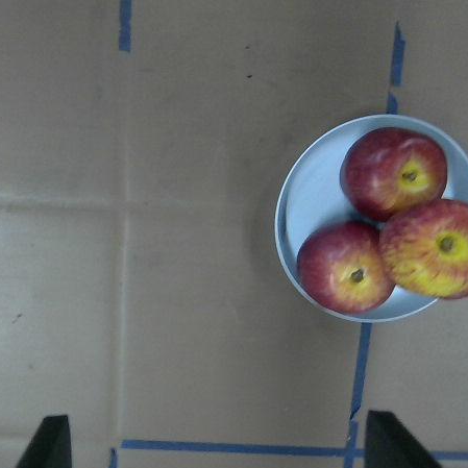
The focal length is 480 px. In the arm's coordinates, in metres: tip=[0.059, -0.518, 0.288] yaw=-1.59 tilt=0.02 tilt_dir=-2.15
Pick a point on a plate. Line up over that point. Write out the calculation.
Plate: pixel (313, 202)
Going straight down, the gripper lands at: (188, 278)
Error right in the picture: about 0.111 m
Error up in the picture: about 0.067 m
Picture right, in the arm's axes = (cos(yaw), sin(yaw)) = (cos(-1.59), sin(-1.59)) = (-0.019, -1.000)
Picture up, in the arm's axes = (-sin(yaw), cos(yaw)) = (1.000, -0.019)
Move = error right * picture right + error up * picture up = 0.111 * (-0.019, -1.000) + 0.067 * (1.000, -0.019) = (0.065, -0.112) m
Target = tip + move = (0.059, -0.518) + (0.065, -0.112) = (0.124, -0.630) m
Distance to move = sqrt(0.065^2 + (-0.112)^2) = 0.129 m
Lined up already (within 0.02 m)? 0.129 >= 0.02, so no
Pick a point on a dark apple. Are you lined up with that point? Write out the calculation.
Dark apple: pixel (393, 171)
Going straight down, the gripper lands at: (188, 278)
Error right in the picture: about 0.153 m
Error up in the picture: about 0.090 m
Picture right, in the arm's axes = (cos(yaw), sin(yaw)) = (cos(-1.59), sin(-1.59)) = (-0.019, -1.000)
Picture up, in the arm's axes = (-sin(yaw), cos(yaw)) = (1.000, -0.019)
Move = error right * picture right + error up * picture up = 0.153 * (-0.019, -1.000) + 0.090 * (1.000, -0.019) = (0.087, -0.155) m
Target = tip + move = (0.059, -0.518) + (0.087, -0.155) = (0.146, -0.673) m
Distance to move = sqrt(0.087^2 + (-0.155)^2) = 0.178 m
Lined up (within 0.02 m)? 0.178 >= 0.02, so no
